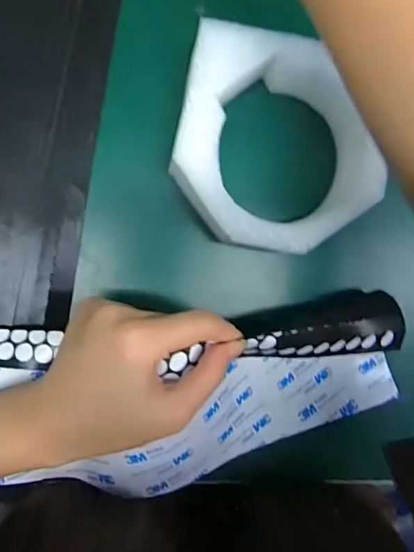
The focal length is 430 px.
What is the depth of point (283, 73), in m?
0.236
